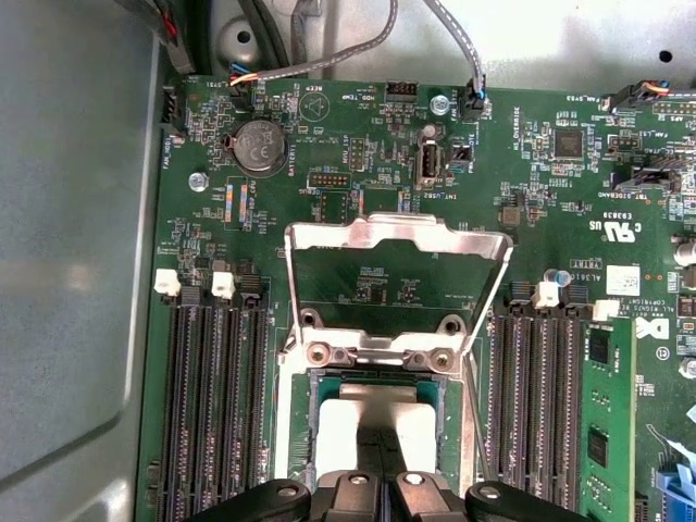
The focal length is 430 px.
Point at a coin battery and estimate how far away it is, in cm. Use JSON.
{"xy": [262, 147], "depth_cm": 16.5}
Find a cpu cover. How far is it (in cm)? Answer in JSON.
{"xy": [397, 231], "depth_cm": 11.4}
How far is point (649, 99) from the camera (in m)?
0.16
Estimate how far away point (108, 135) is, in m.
0.14
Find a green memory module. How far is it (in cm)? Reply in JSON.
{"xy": [609, 413], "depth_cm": 14.3}
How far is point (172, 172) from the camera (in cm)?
17.2
